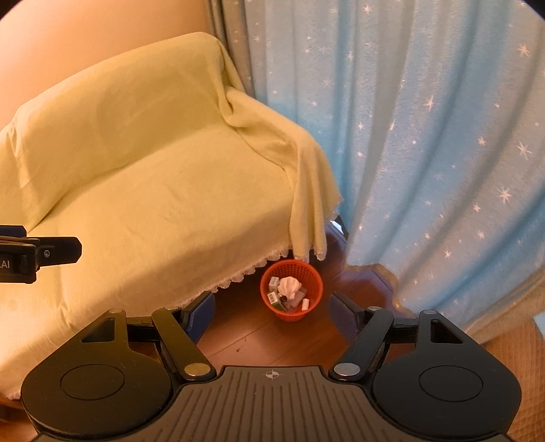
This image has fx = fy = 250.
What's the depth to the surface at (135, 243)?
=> 0.700 metres
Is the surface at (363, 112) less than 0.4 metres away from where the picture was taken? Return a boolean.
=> False
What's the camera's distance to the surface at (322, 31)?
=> 0.587 metres
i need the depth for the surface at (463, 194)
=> 0.520 metres
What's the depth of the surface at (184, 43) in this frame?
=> 0.790 metres
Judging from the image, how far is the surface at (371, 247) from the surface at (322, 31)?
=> 0.791 metres
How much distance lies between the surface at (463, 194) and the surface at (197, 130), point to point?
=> 1.051 metres
